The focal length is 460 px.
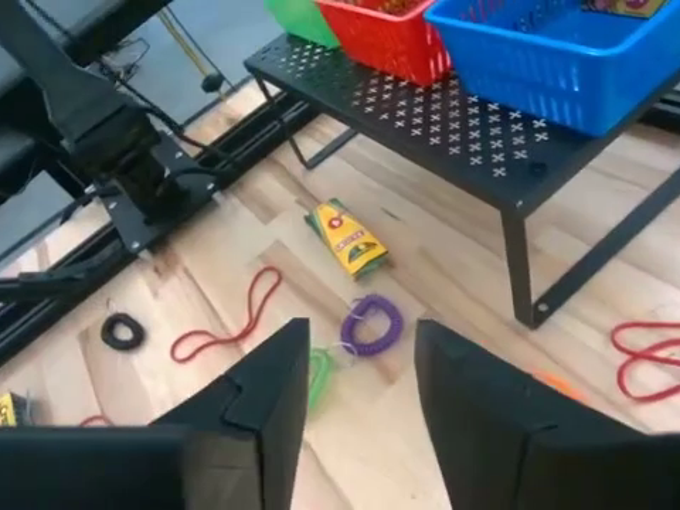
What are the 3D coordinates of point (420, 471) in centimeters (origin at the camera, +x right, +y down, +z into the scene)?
(5.1, 13.9, 29.4)

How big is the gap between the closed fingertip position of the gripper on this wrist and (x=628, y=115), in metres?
0.198

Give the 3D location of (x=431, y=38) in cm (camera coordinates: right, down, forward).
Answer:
(5.4, -12.9, 27.5)

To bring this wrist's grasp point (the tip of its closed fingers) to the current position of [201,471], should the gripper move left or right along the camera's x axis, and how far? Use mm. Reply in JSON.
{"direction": "left", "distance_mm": 20}

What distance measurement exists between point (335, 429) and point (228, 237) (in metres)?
0.252

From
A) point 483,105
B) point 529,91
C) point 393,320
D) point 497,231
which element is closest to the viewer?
point 529,91

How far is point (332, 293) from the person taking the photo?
40.4 cm

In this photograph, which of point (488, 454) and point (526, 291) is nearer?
point (488, 454)

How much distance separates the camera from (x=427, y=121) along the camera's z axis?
0.287 m

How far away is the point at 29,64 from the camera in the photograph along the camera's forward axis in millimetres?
410

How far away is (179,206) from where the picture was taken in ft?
1.720

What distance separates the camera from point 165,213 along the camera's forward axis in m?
0.523

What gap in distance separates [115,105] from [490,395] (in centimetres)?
47.3

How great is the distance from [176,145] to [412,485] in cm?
50.5

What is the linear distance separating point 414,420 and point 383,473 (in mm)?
41

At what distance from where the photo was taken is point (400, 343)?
0.352 metres

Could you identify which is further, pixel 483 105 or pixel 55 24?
pixel 55 24

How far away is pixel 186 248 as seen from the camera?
0.512 metres

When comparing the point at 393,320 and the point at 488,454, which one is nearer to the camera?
the point at 488,454

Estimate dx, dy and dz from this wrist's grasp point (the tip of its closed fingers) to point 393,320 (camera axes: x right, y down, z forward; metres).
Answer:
(0.034, 0.032, 0.250)

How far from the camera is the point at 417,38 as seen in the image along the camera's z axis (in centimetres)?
27.2

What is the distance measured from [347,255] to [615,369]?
214mm

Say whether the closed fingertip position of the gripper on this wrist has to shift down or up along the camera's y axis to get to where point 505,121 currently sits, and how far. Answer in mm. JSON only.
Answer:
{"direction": "up", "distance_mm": 95}

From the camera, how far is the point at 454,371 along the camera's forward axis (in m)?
0.082

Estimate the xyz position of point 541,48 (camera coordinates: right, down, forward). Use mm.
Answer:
(89, -91, 203)

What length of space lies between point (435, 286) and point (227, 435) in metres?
0.332

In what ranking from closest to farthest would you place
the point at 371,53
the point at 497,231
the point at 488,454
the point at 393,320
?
the point at 488,454, the point at 371,53, the point at 393,320, the point at 497,231
